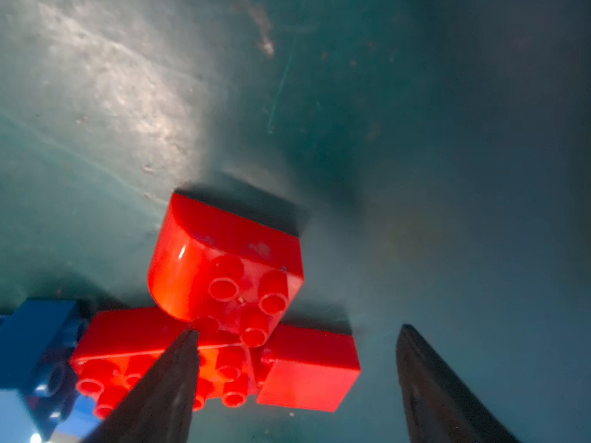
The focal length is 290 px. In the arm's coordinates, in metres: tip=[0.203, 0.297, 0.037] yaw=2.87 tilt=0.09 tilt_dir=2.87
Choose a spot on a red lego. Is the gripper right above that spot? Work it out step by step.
Red lego: at (225, 269)
Where the gripper would land: (287, 326)
Offset right in the image ≈ -0.020 m
Offset up in the image ≈ 0.027 m
Image right, in the arm's axes = (cos(yaw), sin(yaw)) = (cos(2.87), sin(2.87)) = (-0.963, 0.268)
Image up, in the arm's axes = (-sin(yaw), cos(yaw)) = (-0.268, -0.963)
Move = offset right × image right + offset up × image up = -0.020 × (-0.963, 0.268) + 0.027 × (-0.268, -0.963) = (0.012, -0.031) m
New position = tip + move = (0.203, 0.297) + (0.012, -0.031) = (0.215, 0.266) m
Distance to move = √(0.012² + (-0.031)²) = 0.033 m
Lined up (within 0.02 m)? 0.033 ≥ 0.02, so no
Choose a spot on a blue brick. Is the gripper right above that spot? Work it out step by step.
Blue brick: at (15, 393)
Where the gripper would land: (287, 326)
Offset right in the image ≈ -0.083 m
Offset up in the image ≈ -0.003 m
Image right, in the arm's axes = (cos(yaw), sin(yaw)) = (cos(2.87), sin(2.87)) = (-0.963, 0.268)
Image up, in the arm's axes = (-sin(yaw), cos(yaw)) = (-0.268, -0.963)
Move = offset right × image right + offset up × image up = -0.083 × (-0.963, 0.268) + (-0.003) × (-0.268, -0.963) = (0.081, -0.019) m
New position = tip + move = (0.203, 0.297) + (0.081, -0.019) = (0.284, 0.278) m
Distance to move = √(0.081² + (-0.019)²) = 0.083 m
Lined up (within 0.02 m)? 0.083 ≥ 0.02, so no
